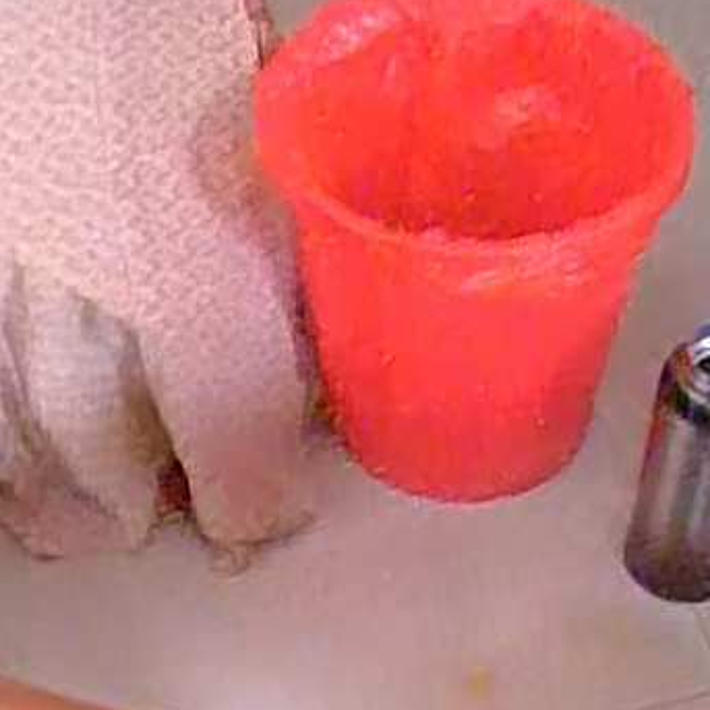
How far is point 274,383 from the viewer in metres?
0.905

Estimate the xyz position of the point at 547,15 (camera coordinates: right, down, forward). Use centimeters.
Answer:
(12.0, -21.2, 88.4)

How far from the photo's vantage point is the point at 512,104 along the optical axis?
0.874m

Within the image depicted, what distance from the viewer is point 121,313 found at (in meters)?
0.863

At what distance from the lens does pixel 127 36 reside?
0.897 meters

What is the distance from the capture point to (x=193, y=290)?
86.2cm

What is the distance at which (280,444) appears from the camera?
0.928m

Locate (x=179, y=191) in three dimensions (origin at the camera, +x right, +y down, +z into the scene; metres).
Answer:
(-0.105, -0.098, 0.854)

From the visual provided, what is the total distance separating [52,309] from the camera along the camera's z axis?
2.824 feet

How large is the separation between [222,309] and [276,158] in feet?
0.323

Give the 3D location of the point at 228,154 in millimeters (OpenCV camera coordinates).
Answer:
(-76, -121, 861)

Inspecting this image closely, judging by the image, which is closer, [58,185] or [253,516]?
[58,185]

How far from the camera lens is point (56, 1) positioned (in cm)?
88.6

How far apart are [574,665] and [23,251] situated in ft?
1.410

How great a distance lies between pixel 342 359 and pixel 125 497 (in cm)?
17.7

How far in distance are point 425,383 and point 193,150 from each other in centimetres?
20.7

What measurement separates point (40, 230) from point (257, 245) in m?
0.128

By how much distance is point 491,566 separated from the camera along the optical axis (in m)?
0.936

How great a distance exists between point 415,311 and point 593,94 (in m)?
0.171

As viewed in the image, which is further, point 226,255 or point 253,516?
point 253,516
